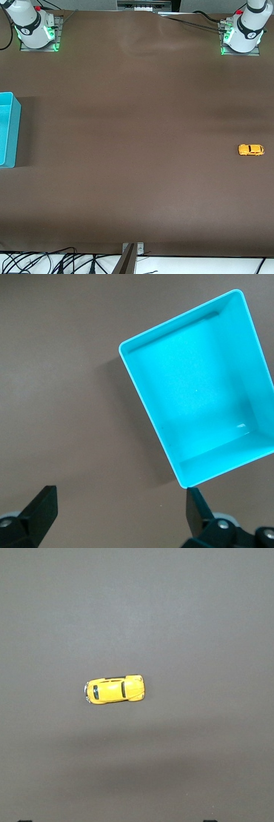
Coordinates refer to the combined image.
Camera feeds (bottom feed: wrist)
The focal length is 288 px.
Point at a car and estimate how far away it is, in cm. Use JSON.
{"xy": [112, 689], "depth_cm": 51.7}
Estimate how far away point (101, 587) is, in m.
0.513
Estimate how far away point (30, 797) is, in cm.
58.3
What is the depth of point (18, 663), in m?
0.535
